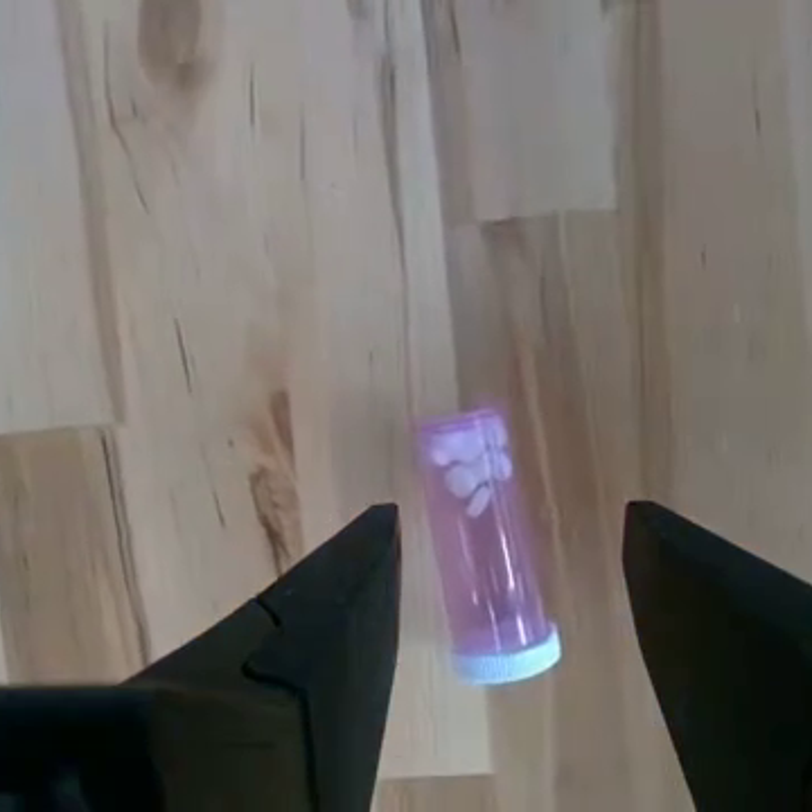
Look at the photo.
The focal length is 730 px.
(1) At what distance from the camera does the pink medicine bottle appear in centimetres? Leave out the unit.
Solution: 18.1
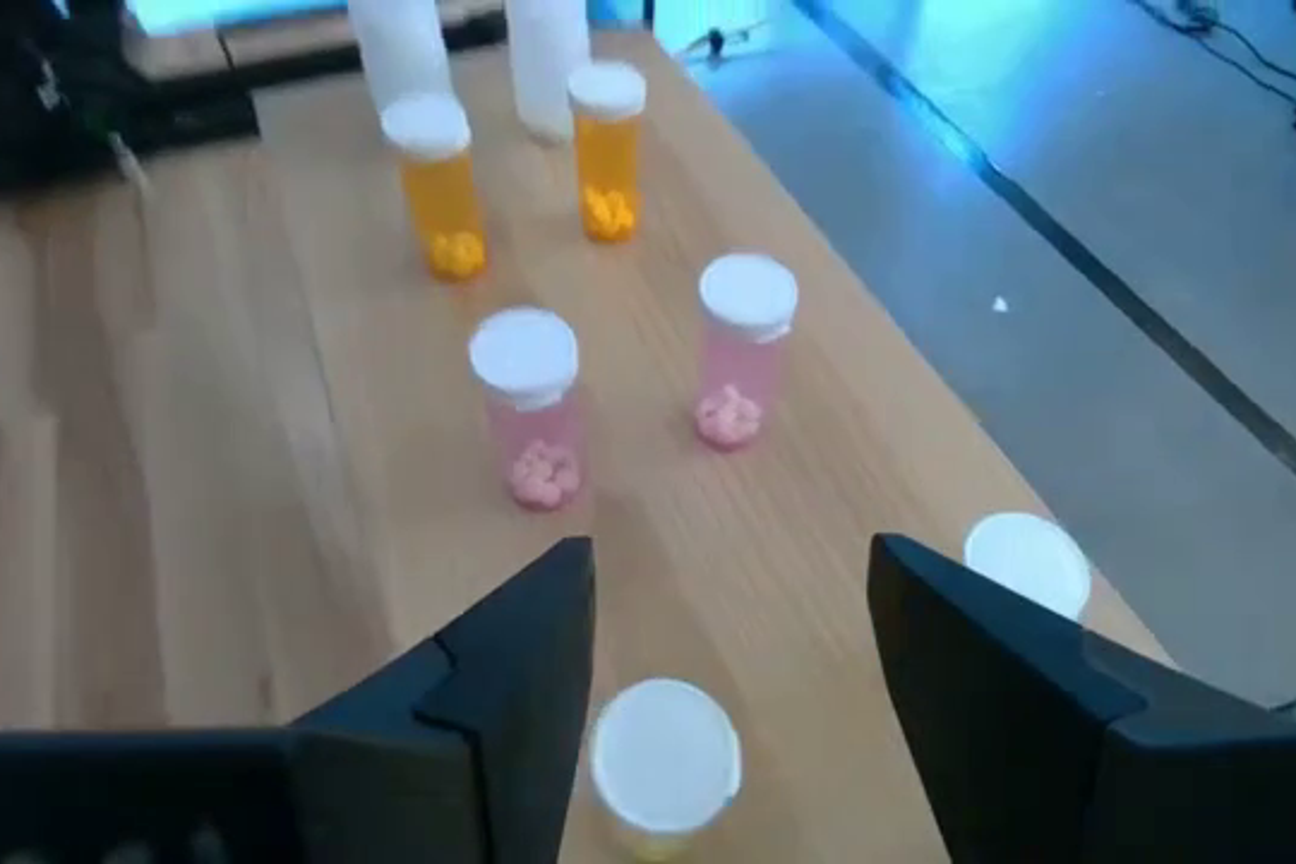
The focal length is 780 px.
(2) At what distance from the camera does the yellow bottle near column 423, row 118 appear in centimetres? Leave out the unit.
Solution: 24.7
